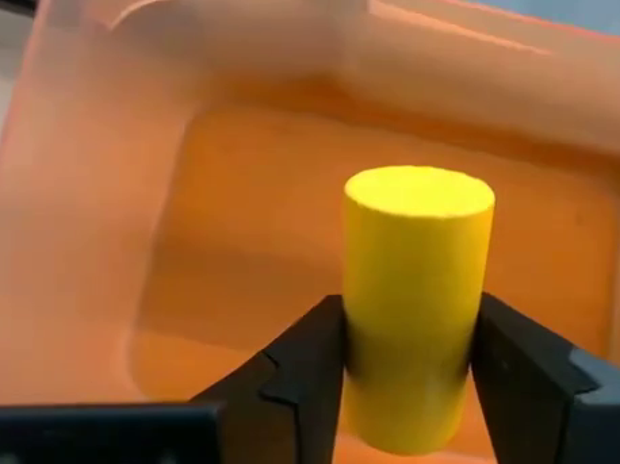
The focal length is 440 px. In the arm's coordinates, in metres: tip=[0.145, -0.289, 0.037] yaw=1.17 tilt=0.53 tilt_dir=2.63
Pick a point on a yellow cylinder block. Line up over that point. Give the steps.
Yellow cylinder block: at (414, 296)
Where the gripper would land: (408, 312)
Gap right in the image ≈ -0.003 m
Gap up in the image ≈ 0.002 m
Image right, in the arm's axes = (cos(yaw), sin(yaw)) = (cos(1.17), sin(1.17)) = (0.390, 0.921)
Image up, in the arm's axes = (-sin(yaw), cos(yaw)) = (-0.921, 0.390)
Move = gap right × image right + gap up × image up = -0.003 × (0.390, 0.921) + 0.002 × (-0.921, 0.390) = (-0.003, -0.002) m
Goal = tip + move = (0.145, -0.289) + (-0.003, -0.002) = (0.142, -0.291) m
Length of the move = √((-0.003)² + (-0.002)²) = 0.004 m
Lined up before moving (within 0.02 m)? 0.004 < 0.02, so yes
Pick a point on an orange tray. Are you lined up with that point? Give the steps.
Orange tray: at (195, 223)
Where the gripper would land: (408, 312)
Gap right in the image ≈ -0.068 m
Gap up in the image ≈ 0.031 m
Image right, in the arm's axes = (cos(yaw), sin(yaw)) = (cos(1.17), sin(1.17)) = (0.390, 0.921)
Image up, in the arm's axes = (-sin(yaw), cos(yaw)) = (-0.921, 0.390)
Move = gap right × image right + gap up × image up = -0.068 × (0.390, 0.921) + 0.031 × (-0.921, 0.390) = (-0.055, -0.051) m
Goal = tip + move = (0.145, -0.289) + (-0.055, -0.051) = (0.090, -0.340) m
Length of the move = √((-0.055)² + (-0.051)²) = 0.075 m
Lined up (within 0.02 m)? 0.075 ≥ 0.02, so no
